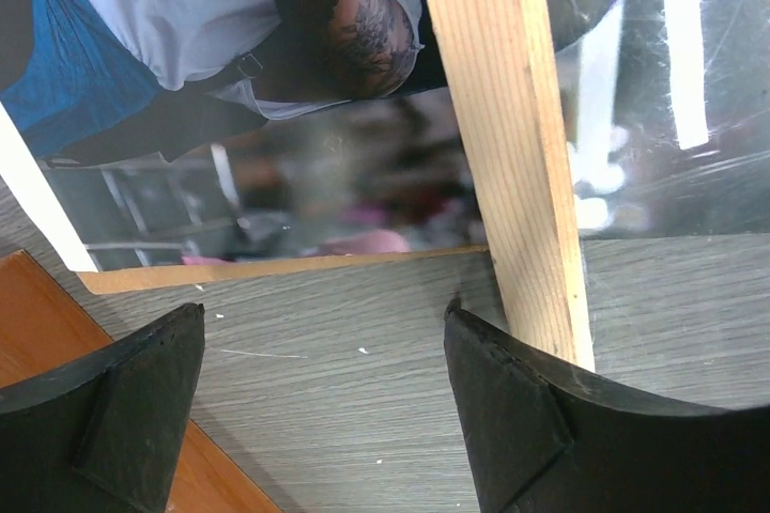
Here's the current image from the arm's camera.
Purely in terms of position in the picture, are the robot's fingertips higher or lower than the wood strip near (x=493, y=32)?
lower
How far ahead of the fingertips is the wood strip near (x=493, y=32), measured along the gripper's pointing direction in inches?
approx. 0.4 in
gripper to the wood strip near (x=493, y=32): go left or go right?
right
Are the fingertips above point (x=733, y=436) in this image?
yes
